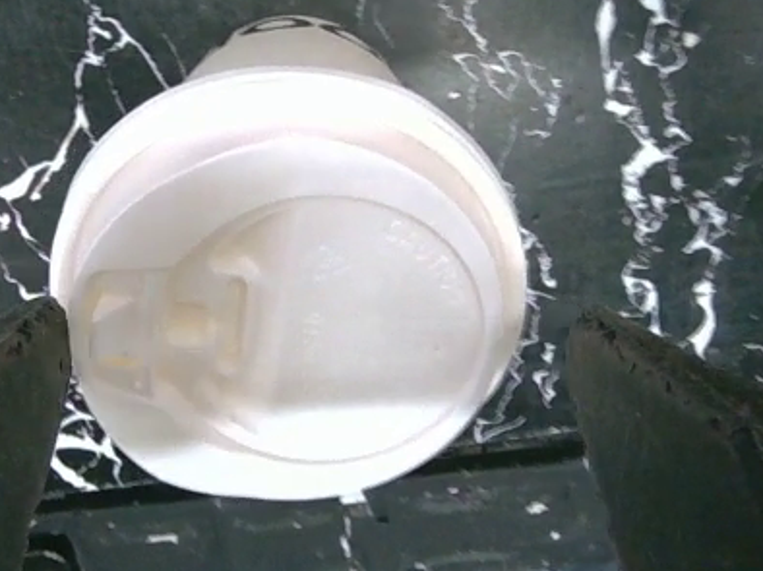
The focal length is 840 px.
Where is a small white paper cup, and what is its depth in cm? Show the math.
Position in the image: (289, 308)
Opposite edges: (100, 425), (471, 139)
Apparent size = √((471 − 100)² + (425 − 139)²) = 468 px
Physical size ≈ 8.4 cm
Distance = focal length × physical size / apparent size = 840 × 8.4 / 468 = 15.1 cm
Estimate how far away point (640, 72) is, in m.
0.25
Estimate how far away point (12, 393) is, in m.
0.12
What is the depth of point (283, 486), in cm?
16.1
